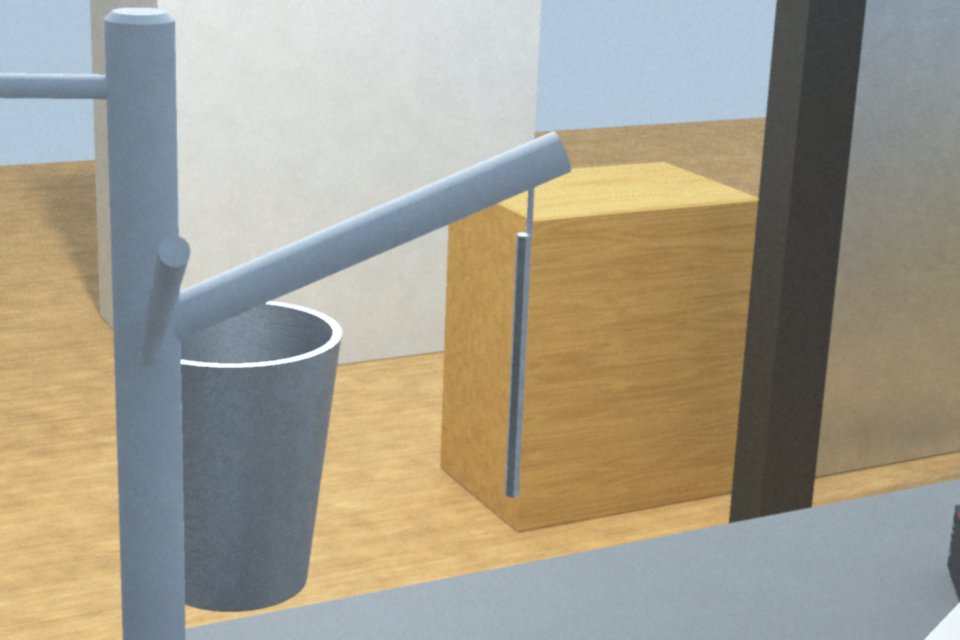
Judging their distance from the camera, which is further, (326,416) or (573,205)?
(573,205)

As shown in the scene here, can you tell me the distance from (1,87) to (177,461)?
108mm

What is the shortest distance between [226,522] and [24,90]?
0.21 metres

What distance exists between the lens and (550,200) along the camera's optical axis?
258.6cm

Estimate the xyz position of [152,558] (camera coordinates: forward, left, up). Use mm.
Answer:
(449, 88, -64)

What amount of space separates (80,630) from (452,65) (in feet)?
4.72

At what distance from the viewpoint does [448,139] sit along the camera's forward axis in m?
3.31

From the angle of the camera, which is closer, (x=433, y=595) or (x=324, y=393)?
(x=324, y=393)

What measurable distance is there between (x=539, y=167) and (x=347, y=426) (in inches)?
103.04

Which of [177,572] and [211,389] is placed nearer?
[177,572]

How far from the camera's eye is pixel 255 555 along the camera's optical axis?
0.58m

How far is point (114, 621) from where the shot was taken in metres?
2.31

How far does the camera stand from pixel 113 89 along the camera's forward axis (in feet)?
1.35

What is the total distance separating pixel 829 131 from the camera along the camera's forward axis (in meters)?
2.39

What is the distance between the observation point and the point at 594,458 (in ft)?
8.71

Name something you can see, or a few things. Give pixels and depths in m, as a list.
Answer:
- cup (254, 453): 0.566 m

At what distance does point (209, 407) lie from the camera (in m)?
0.56

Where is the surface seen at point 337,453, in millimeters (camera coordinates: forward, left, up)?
(2912, 249, -233)
